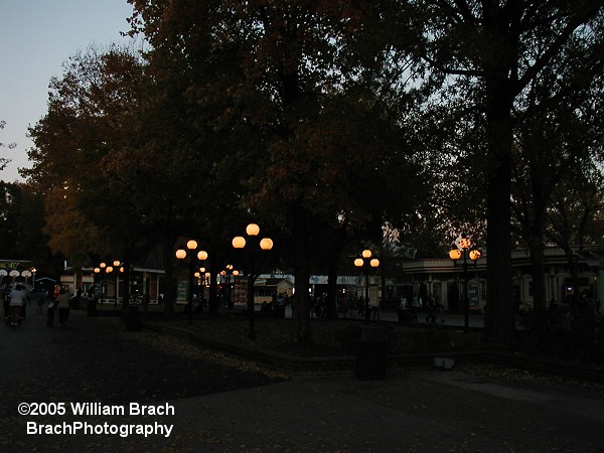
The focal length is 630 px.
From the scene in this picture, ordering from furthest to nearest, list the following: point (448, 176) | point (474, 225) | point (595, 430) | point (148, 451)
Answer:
1. point (474, 225)
2. point (448, 176)
3. point (595, 430)
4. point (148, 451)

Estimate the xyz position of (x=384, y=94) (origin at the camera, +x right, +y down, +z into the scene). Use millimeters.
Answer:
(2091, -3374, 16031)

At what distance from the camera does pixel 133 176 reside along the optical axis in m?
24.4

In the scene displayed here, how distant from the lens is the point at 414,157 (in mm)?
17344

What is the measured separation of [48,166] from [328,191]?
70.7ft

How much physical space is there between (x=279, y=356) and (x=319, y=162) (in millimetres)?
4404

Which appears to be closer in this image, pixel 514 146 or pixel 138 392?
pixel 138 392

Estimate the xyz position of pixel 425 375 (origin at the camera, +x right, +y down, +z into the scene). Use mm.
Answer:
(2596, 3147, 13242)

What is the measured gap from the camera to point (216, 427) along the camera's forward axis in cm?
814

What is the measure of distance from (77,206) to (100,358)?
18486mm

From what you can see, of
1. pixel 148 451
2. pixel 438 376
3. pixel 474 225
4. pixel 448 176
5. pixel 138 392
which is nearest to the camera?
pixel 148 451

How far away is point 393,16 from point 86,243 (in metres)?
31.1

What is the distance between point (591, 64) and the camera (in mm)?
14727

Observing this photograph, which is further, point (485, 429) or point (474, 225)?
point (474, 225)

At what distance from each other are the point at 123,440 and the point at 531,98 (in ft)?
43.7

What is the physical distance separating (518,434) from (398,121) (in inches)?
412

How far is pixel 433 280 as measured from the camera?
54.8 metres

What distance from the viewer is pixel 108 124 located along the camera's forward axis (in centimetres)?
2977

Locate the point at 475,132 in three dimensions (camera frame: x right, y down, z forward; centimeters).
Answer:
(448, -243, 1622)

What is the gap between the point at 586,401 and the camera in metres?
10.6

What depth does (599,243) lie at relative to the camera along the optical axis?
213 feet

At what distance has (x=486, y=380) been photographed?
42.4 feet
